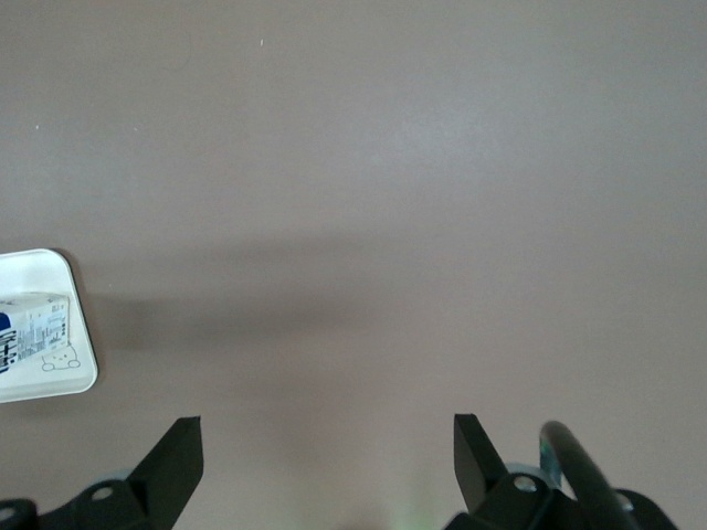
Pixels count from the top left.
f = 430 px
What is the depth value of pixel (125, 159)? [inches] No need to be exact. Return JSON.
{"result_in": 23}

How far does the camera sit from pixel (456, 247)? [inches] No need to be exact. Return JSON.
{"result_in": 23}

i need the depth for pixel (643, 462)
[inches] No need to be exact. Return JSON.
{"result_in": 25}

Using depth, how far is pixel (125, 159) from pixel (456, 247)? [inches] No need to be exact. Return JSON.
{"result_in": 18}

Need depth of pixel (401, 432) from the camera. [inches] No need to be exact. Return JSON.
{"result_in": 25}

